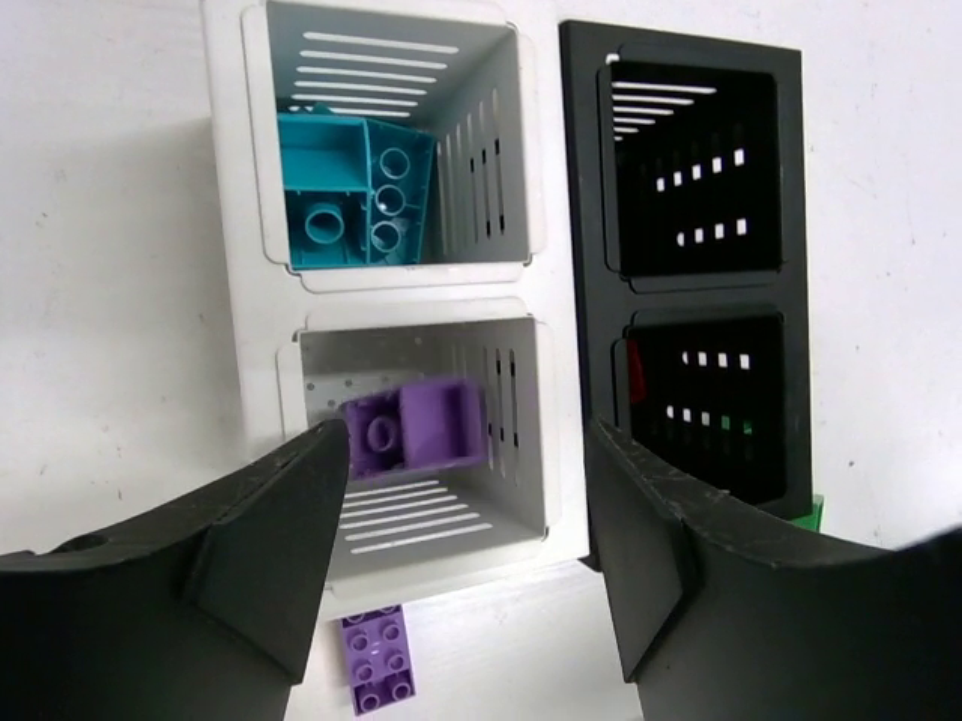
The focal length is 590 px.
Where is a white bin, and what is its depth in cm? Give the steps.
Pixel: (486, 307)
Endpoints: (233, 311), (572, 289)
Span in the image = √((572 − 233)² + (311 − 289)²) = 340 px
Real span ≈ 10.5 cm
Depth = focal length × real span ÷ span in the image = 590 × 10.5 ÷ 340 = 18.2 cm
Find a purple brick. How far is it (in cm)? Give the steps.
Pixel: (376, 637)
Endpoints: (348, 665), (409, 655)
Span in the image = √((409 − 348)² + (665 − 655)²) = 62 px
Real span ≈ 3.0 cm
Depth = focal length × real span ÷ span in the image = 590 × 3.0 ÷ 62 = 28.5 cm
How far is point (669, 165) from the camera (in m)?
0.284
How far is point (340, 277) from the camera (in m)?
0.167
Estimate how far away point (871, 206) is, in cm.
43.0
